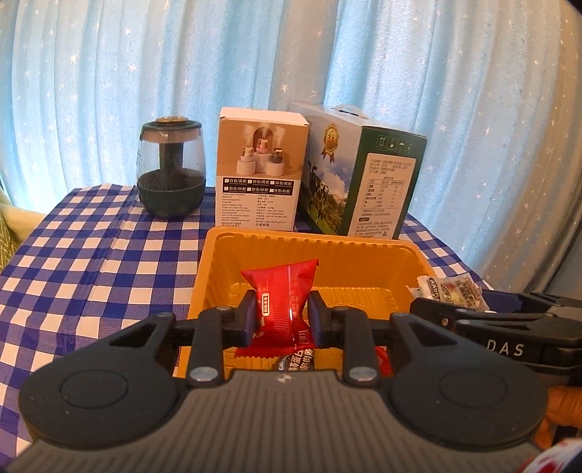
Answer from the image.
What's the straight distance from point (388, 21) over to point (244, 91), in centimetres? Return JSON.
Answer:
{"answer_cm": 41.9}
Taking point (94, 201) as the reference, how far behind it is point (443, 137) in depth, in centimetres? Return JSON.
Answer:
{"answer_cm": 18.4}
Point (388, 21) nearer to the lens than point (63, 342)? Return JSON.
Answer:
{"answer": false}
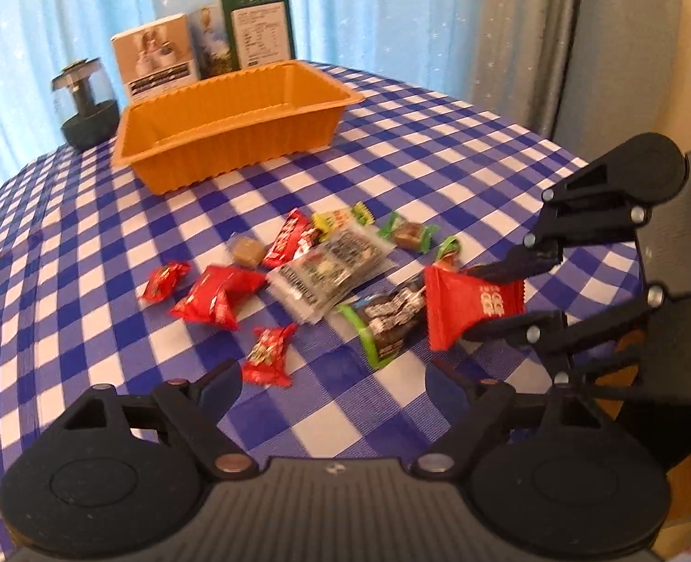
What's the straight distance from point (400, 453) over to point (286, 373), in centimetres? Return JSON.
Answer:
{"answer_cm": 7.9}
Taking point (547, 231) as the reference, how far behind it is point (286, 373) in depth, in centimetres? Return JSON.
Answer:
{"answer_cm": 4.2}
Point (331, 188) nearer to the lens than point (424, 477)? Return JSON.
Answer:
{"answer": false}
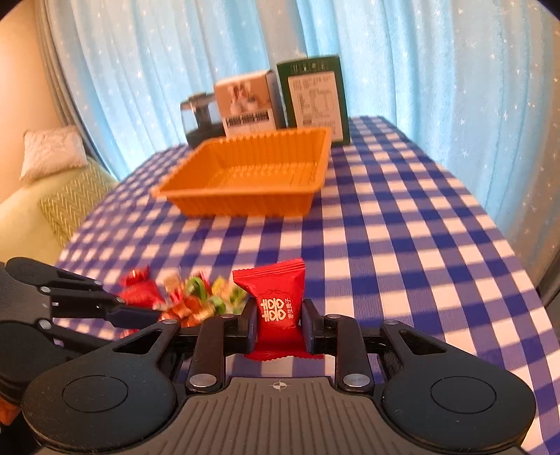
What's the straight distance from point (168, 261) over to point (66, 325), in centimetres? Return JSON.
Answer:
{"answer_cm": 20.1}
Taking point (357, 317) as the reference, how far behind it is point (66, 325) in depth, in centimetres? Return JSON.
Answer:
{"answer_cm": 5.0}
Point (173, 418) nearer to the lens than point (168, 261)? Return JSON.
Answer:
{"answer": true}
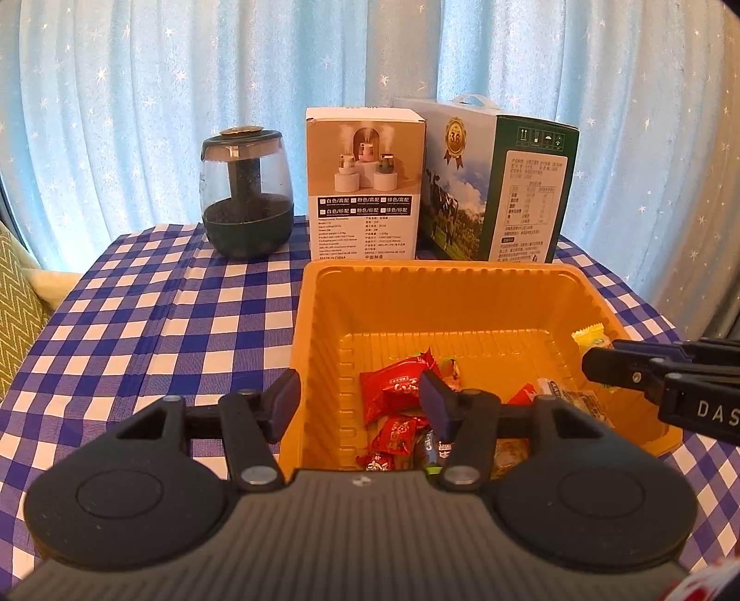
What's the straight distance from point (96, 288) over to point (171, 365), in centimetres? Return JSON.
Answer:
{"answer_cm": 22.3}
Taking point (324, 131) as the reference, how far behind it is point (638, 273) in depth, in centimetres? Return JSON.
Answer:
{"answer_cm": 37.2}
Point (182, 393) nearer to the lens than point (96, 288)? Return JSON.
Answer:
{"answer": true}
